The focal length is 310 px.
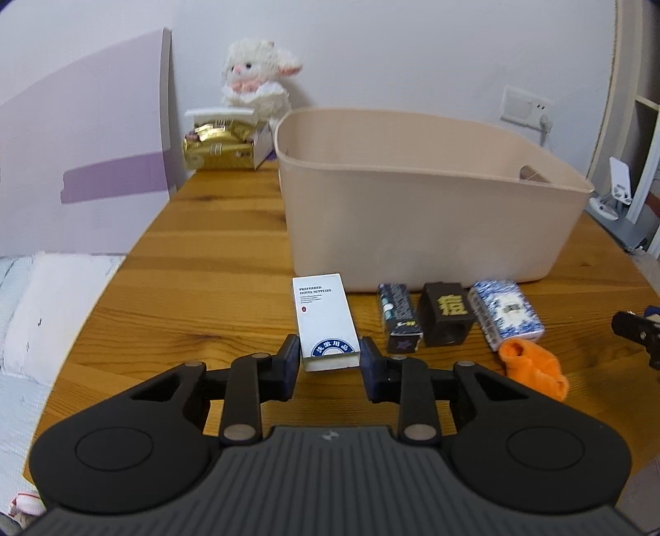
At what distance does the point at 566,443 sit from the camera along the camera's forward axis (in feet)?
0.146

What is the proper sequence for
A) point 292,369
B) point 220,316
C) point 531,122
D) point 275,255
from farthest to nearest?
point 531,122 > point 275,255 > point 220,316 > point 292,369

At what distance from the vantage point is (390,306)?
22.3 centimetres

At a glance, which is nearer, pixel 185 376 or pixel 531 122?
pixel 185 376

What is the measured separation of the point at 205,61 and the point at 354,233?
0.614 m

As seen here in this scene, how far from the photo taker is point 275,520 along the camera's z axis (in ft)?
0.120

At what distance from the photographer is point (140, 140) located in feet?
1.788

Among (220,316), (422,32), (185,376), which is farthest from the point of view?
(422,32)

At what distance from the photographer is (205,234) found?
0.332 metres

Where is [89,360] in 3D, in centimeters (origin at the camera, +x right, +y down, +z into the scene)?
(-20.1, 7.7, 19.0)

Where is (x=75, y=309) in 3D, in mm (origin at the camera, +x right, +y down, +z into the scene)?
(-611, 99, 547)

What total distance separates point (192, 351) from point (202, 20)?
0.674 m

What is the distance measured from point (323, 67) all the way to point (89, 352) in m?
0.650

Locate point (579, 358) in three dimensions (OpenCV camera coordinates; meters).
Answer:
(0.225, 0.082, 0.203)

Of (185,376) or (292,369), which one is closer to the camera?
(185,376)

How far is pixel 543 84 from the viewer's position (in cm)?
54.6

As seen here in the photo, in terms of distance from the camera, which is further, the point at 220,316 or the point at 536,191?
the point at 220,316

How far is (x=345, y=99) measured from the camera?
2.009 ft

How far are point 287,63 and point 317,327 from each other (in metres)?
0.534

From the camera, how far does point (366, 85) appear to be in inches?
23.26

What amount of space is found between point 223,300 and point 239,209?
159 millimetres

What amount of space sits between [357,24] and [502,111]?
405 millimetres

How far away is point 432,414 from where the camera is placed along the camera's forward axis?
0.066m
